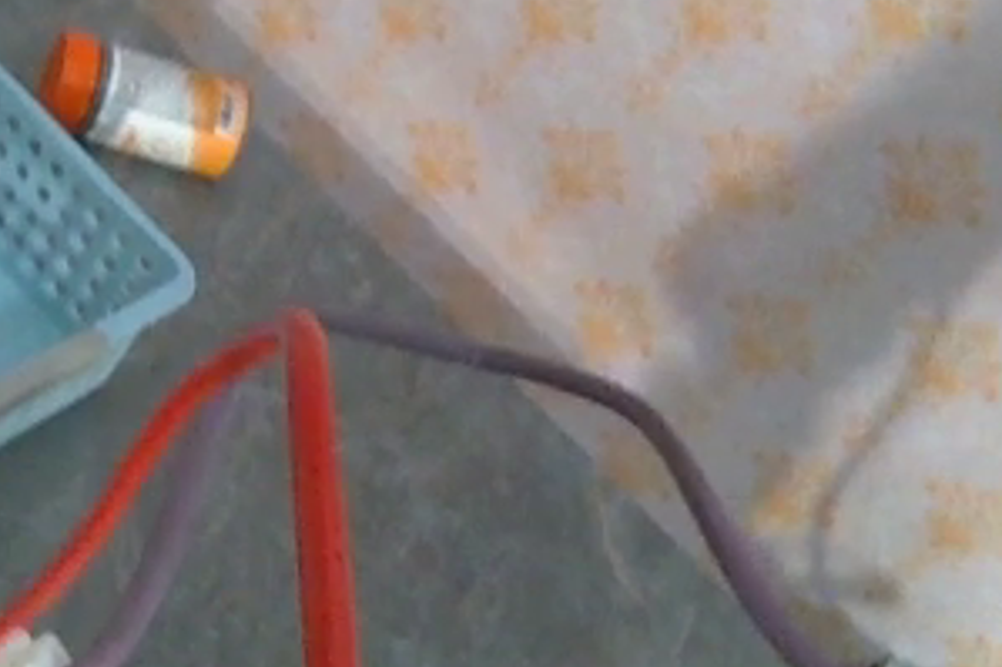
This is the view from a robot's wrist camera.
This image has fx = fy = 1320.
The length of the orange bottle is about 107 mm.
